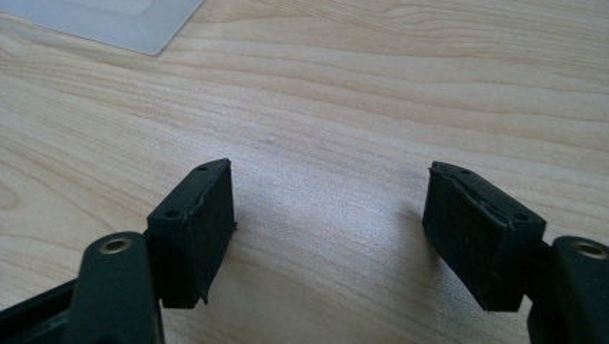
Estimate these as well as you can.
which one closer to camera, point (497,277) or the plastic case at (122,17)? Point (497,277)
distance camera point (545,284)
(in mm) 63 mm
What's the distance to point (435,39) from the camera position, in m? 0.152 m
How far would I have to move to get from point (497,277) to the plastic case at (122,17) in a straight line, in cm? 19.0 cm
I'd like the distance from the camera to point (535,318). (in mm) 66 mm
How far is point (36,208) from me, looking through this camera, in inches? 4.3 in
